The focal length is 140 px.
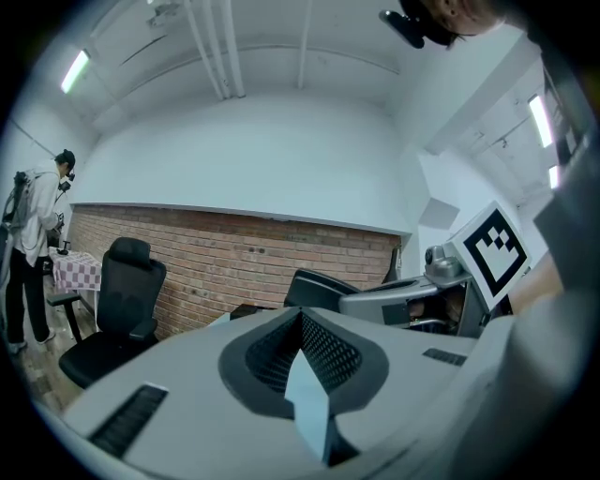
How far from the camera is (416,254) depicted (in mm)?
807

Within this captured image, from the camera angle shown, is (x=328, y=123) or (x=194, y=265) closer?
(x=194, y=265)

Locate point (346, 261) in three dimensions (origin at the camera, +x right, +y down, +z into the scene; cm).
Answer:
(31.5, 16.3, 92.6)

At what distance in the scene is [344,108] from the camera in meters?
1.116

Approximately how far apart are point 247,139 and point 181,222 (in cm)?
82.4

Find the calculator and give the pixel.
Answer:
[317, 290]

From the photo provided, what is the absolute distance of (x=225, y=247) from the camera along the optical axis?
887mm

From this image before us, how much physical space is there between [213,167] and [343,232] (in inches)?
40.99

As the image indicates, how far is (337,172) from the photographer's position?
2.994 ft

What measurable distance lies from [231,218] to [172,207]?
494 millimetres

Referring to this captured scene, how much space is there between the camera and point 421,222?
81.3cm

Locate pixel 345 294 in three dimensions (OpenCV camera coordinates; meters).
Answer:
(0.052, 0.066, 0.151)

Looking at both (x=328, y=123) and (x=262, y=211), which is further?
(x=328, y=123)

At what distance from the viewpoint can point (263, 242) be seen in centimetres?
91.5

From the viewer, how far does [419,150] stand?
802 mm

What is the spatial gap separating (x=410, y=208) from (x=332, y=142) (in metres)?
0.787

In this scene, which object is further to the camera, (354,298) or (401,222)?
(401,222)

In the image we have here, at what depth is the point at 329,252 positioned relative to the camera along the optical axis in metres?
0.931
